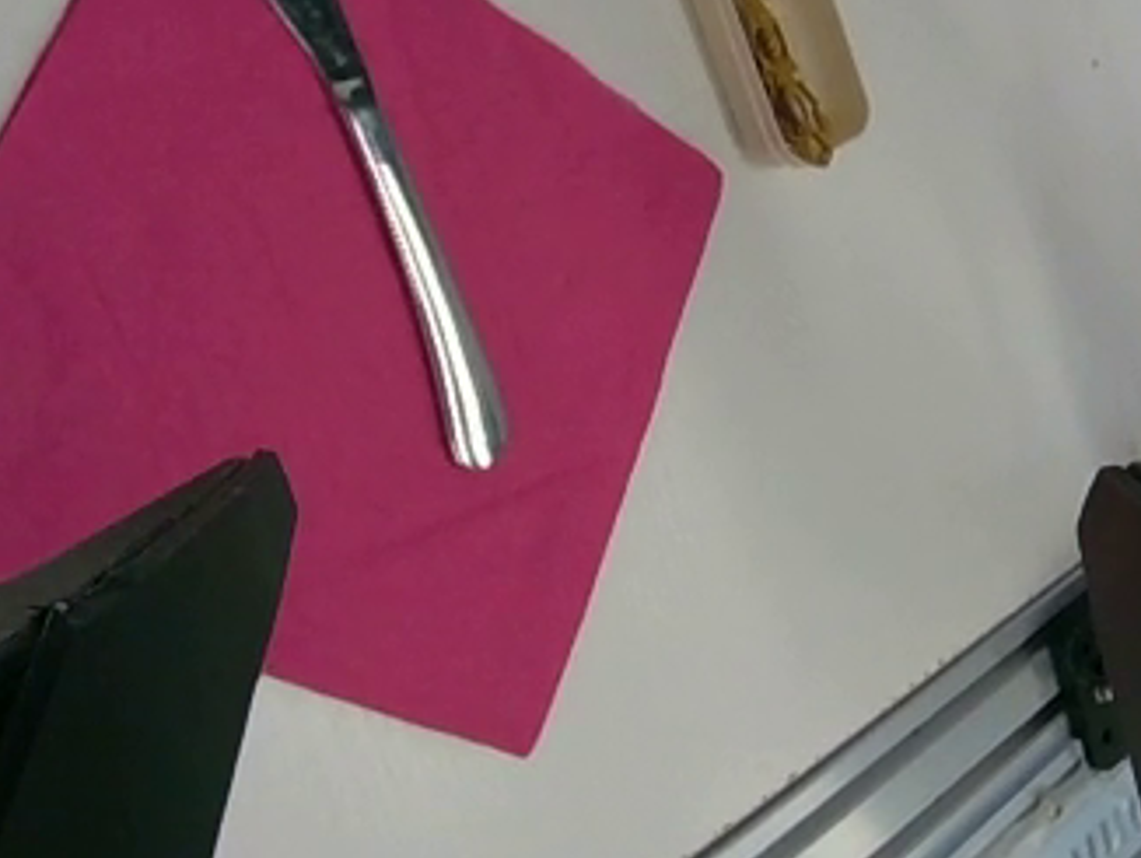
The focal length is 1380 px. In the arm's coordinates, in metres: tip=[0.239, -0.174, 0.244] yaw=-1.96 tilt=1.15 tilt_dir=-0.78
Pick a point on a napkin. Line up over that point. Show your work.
Napkin: pixel (162, 295)
Spot straight below the gripper: (68, 487)
Error right in the picture ≈ 0.020 m
Error up in the picture ≈ 0.047 m
Picture right, in the arm's axes = (cos(yaw), sin(yaw)) = (cos(-1.96), sin(-1.96)) = (-0.379, -0.925)
Picture up, in the arm's axes = (-sin(yaw), cos(yaw)) = (0.925, -0.379)
Move = error right × picture right + error up × picture up = 0.020 × (-0.379, -0.925) + 0.047 × (0.925, -0.379) = (0.036, -0.036) m
Target = tip + move = (0.239, -0.174) + (0.036, -0.036) = (0.275, -0.210) m
Length of the move = √(0.036² + (-0.036)²) = 0.051 m
Already lined up (within 0.02 m)? 0.051 ≥ 0.02, so no
